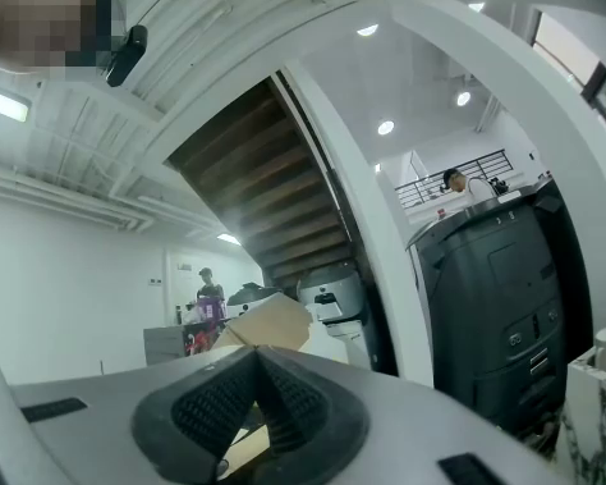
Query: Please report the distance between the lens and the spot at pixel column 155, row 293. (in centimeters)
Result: 229.6cm
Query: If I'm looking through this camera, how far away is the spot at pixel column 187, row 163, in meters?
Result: 1.694m
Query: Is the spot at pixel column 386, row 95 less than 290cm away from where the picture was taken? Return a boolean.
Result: false
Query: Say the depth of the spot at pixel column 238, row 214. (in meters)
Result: 2.204m
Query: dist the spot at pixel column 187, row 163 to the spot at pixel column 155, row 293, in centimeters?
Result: 200.7cm
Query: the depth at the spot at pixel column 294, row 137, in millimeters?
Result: 1692mm
